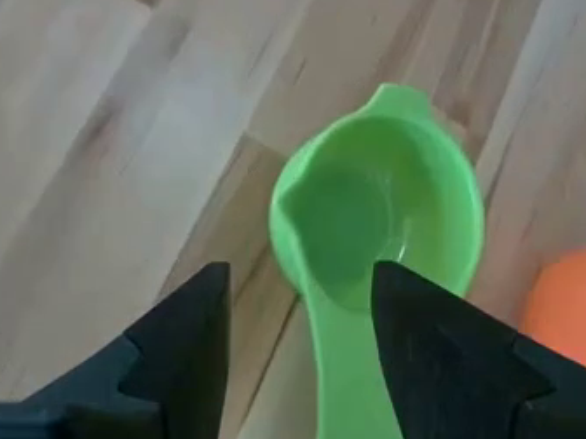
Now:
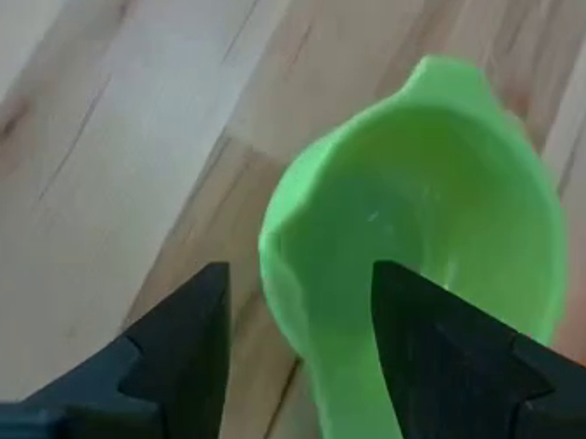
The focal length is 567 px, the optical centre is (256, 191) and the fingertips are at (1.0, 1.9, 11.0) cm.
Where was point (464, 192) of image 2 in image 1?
[413, 180]
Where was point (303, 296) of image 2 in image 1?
[301, 249]
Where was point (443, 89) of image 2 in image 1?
[396, 107]
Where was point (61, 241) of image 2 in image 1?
[130, 211]
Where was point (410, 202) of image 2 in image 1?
[377, 186]
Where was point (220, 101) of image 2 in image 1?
[241, 113]
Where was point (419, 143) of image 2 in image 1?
[381, 143]
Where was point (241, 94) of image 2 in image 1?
[256, 108]
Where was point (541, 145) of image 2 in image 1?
[480, 145]
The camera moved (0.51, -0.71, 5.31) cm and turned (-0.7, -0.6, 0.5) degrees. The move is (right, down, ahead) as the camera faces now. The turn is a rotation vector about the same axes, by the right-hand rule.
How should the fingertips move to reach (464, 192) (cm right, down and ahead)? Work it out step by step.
Match in image 1: (413, 180)
Lens distortion: small
Corrected for the turn = (413, 180) rotated by (0.7, 0.6, -0.5) degrees = (419, 172)
Parallax in x = 419 - 464 = -45 px
Pixels from centre = 419 - 256 = 163 px
Depth = (focal length * move right - pixels from centre * move ahead) / parallax = (567 * 0.51 - 163 * 5.31) / (-45) = (289.17 - 865.53) / (-45) = -576.36 / (-45) = 12.8 cm
Right of the camera = (x - centre x) * depth / focal length = (464 - 256) * 12.8 / 567 = 4.7 cm
Down from the camera = (y - centre y) * depth / focal length = (192 - 191) * 12.8 / 567 = 0.0 cm
Offset = (right, down, depth) - fingertips = (4.7, 0.0, 12.8) - (1.0, 1.9, 11.0) = (3.7, -1.9, 1.8) cm
Between the fingers? no
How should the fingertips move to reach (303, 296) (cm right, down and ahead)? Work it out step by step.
Match in image 1: (301, 249)
Lens distortion: small
Corrected for the turn = (301, 249) rotated by (0.7, 0.6, -0.5) degrees = (307, 242)
Parallax in y = 242 - 296 = -54 px
Pixels from centre = 242 - 191 = 51 px
Depth = (focal length * move down - pixels from centre * move ahead) / parallax = (567 * (-0.71) - 51 * 5.31) / (-54) = (-402.57 - 270.81) / (-54) = -673.38 / (-54) = 12.5 cm
Right of the camera = (x - centre x) * depth / focal length = (303 - 256) * 12.5 / 567 = 1.0 cm
Down from the camera = (y - centre y) * depth / focal length = (296 - 191) * 12.5 / 567 = 2.3 cm
Offset = (right, down, depth) - fingertips = (1.0, 2.3, 12.5) - (1.0, 1.9, 11.0) = (0.0, 0.4, 1.5) cm
Between the fingers? maybe
